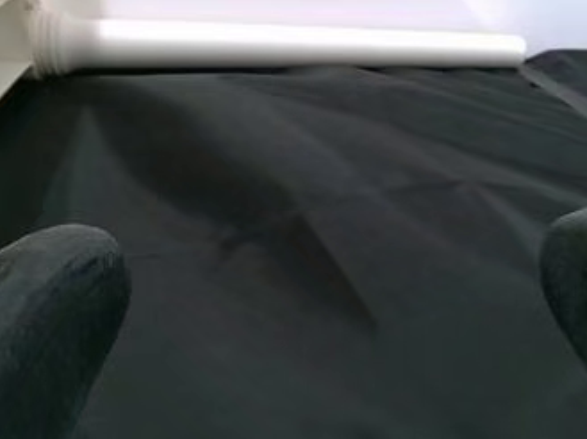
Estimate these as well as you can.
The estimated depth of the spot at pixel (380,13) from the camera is 23 inches.
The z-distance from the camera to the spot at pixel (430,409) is 8 inches.
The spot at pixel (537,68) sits 22 inches from the camera.
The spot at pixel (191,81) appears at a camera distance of 19 inches.
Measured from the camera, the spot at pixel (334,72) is 21 inches away.
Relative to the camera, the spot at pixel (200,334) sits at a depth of 9 inches.
